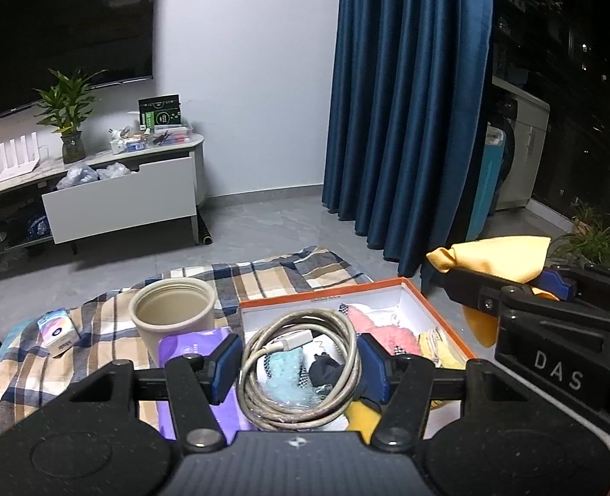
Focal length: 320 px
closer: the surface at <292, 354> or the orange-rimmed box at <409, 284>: the surface at <292, 354>
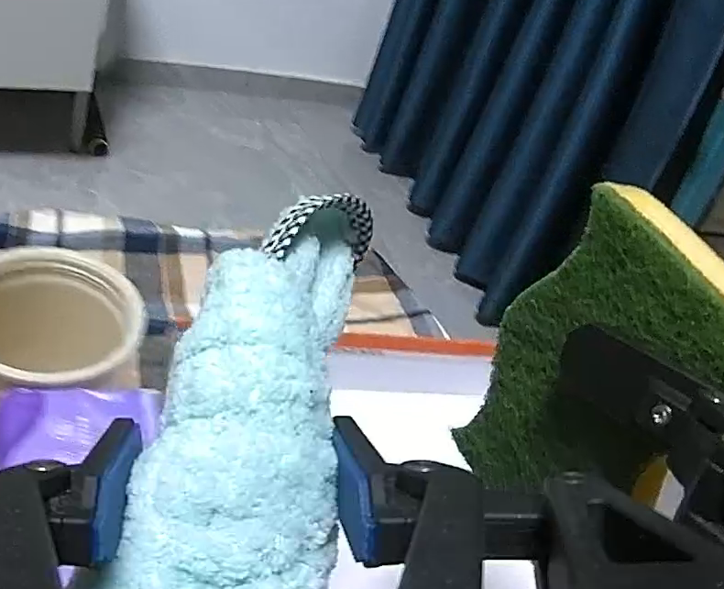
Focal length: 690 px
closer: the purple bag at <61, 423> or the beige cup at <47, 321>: the purple bag
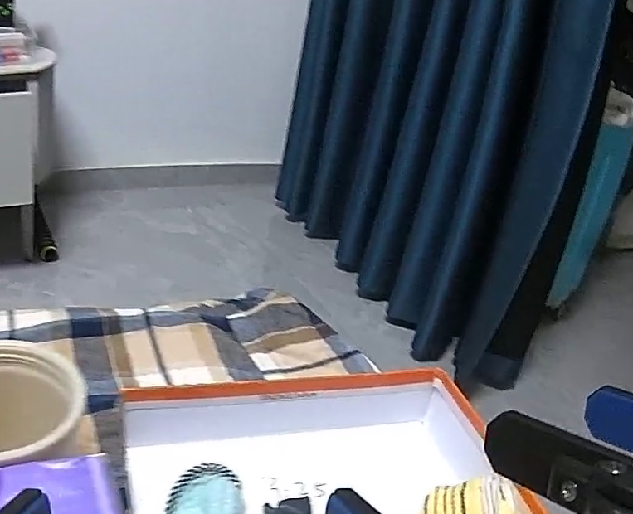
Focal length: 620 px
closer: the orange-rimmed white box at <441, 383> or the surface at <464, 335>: the orange-rimmed white box at <441, 383>
